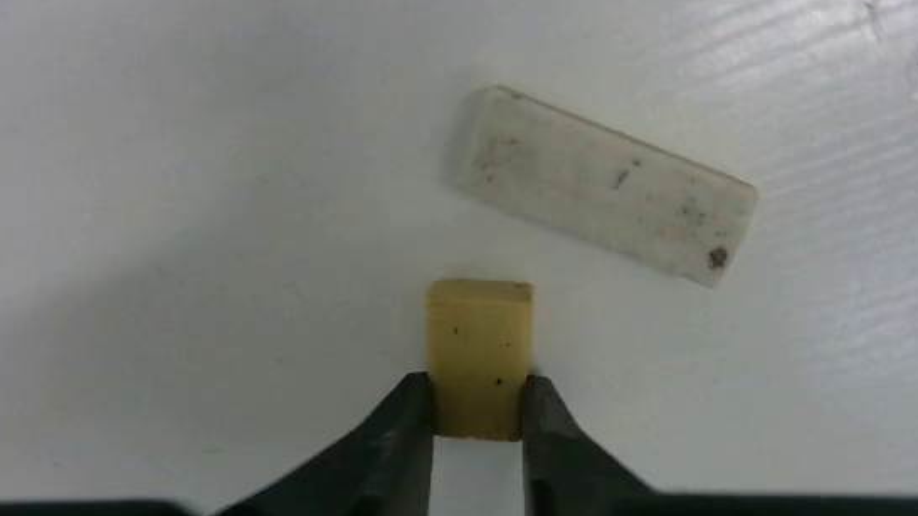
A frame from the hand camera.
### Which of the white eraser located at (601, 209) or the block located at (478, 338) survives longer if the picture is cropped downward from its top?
the block

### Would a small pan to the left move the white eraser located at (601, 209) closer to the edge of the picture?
yes

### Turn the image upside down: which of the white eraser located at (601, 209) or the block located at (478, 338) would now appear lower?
the white eraser

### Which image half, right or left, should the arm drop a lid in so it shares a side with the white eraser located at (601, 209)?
right

